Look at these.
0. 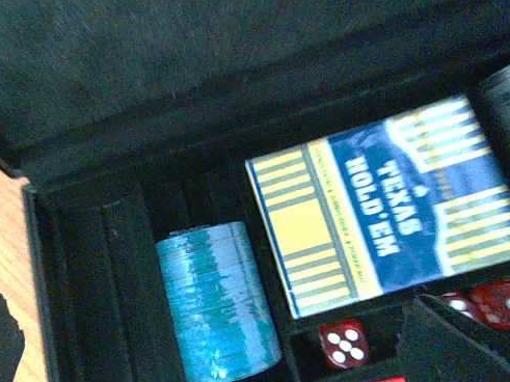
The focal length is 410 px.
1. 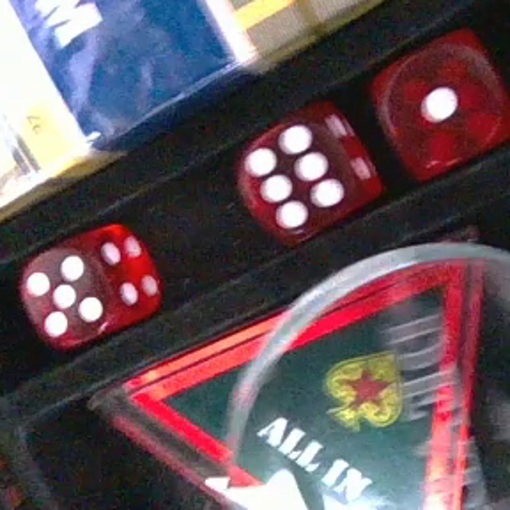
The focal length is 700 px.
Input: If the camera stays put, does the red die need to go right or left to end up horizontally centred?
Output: right
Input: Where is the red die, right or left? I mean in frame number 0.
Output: right
